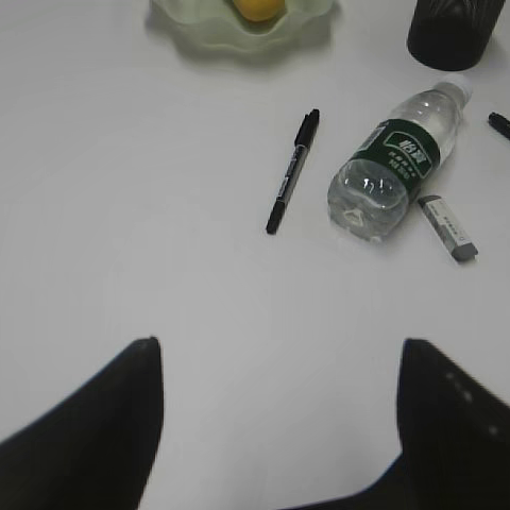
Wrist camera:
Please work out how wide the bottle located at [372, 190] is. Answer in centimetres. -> 5.4 cm
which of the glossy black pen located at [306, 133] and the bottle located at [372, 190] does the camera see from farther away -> the glossy black pen
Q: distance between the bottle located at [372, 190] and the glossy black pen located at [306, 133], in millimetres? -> 107 mm
